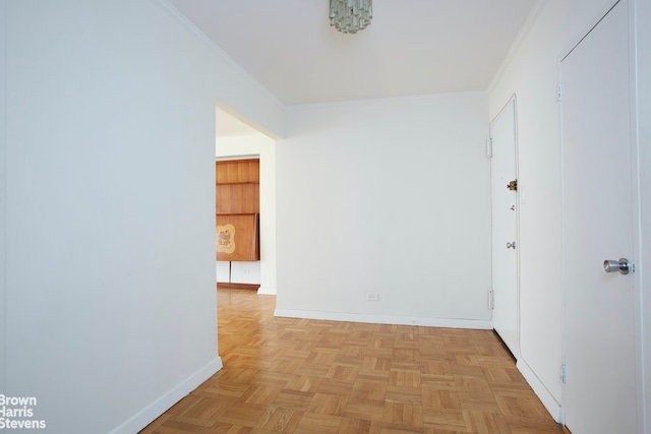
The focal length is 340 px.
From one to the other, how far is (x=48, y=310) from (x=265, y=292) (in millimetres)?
4108

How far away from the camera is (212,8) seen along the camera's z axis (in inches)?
85.6

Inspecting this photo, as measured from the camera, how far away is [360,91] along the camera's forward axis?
11.8 ft

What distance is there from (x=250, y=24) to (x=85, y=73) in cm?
116

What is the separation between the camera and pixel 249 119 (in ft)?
10.6

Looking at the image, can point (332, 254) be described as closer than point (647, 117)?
No

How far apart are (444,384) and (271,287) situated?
3527 millimetres

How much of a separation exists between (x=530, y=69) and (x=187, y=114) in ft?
7.69

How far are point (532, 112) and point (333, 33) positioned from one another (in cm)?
146

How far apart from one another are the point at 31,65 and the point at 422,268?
3436 mm

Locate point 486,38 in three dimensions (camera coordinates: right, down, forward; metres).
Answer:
(1.19, -1.32, 2.54)

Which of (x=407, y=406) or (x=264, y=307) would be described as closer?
(x=407, y=406)

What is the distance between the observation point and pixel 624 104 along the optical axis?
1300 mm

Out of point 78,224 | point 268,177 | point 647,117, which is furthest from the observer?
point 268,177

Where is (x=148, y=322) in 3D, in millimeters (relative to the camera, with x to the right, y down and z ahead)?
(-1019, 607, 1975)

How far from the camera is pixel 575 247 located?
169cm

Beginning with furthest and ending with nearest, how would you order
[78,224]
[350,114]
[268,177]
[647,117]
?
1. [268,177]
2. [350,114]
3. [78,224]
4. [647,117]

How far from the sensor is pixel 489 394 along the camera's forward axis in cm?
221

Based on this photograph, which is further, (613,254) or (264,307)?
(264,307)

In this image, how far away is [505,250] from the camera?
3031 mm

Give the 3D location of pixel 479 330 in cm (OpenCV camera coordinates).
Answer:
(157, 116, 351)

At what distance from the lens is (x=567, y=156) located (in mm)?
1751

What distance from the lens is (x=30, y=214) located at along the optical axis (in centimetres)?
137
